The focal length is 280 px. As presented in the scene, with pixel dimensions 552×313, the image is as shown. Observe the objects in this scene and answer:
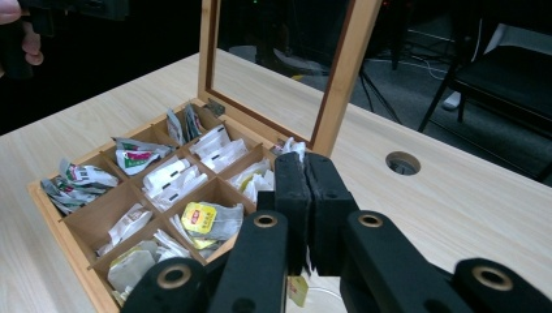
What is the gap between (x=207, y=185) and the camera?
303 millimetres

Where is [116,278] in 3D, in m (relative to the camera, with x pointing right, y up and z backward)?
(-0.141, -0.109, -0.249)

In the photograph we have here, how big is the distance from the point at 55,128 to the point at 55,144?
49 mm

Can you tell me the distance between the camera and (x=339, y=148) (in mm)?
448

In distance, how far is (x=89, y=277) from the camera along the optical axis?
0.761 ft

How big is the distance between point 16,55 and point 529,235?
2.006ft

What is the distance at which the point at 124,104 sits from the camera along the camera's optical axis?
54.7 centimetres

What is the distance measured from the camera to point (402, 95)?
1646 millimetres

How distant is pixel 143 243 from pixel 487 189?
429 millimetres

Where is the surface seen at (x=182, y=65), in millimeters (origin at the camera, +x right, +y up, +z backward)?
(-216, 210, -659)

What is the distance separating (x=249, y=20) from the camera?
34.9 cm

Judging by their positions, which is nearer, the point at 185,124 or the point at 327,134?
the point at 327,134

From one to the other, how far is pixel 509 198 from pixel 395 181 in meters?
0.145

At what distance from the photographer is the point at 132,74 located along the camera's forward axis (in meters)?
1.060

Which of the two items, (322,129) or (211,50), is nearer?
(322,129)

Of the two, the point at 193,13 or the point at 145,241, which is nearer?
the point at 145,241

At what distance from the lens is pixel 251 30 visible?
0.350 m
